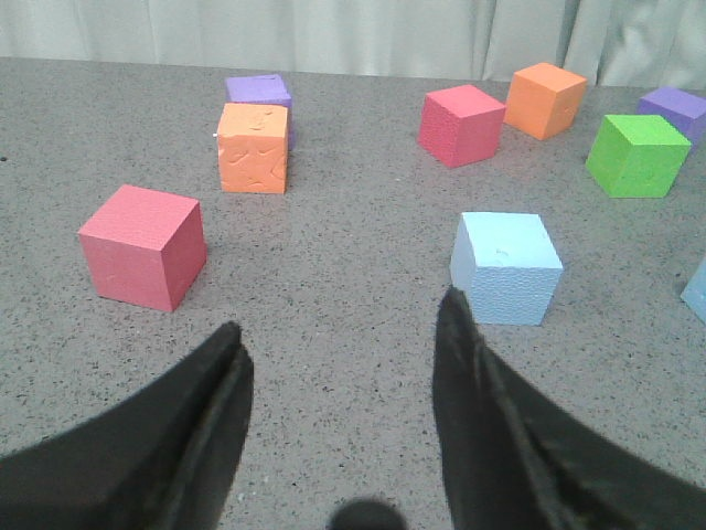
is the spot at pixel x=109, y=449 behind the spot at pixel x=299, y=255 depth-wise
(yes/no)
no
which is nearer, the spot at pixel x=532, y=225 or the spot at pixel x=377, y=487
spot at pixel x=377, y=487
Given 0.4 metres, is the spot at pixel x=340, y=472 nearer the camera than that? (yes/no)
yes
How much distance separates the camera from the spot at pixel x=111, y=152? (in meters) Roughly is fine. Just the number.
0.55
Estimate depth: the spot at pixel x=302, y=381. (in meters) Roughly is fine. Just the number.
0.35
